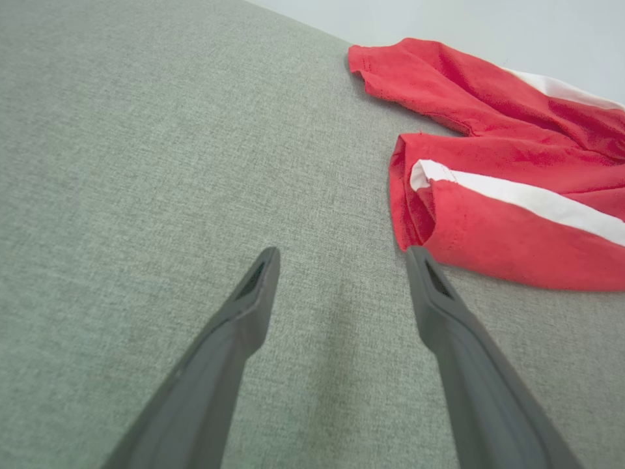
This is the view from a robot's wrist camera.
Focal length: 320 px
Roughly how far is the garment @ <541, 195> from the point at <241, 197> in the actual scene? 6.5 in.
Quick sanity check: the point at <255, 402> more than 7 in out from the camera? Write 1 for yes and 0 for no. 0
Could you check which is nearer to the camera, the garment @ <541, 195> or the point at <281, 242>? The point at <281, 242>.
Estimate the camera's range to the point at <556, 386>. 5.6 in.
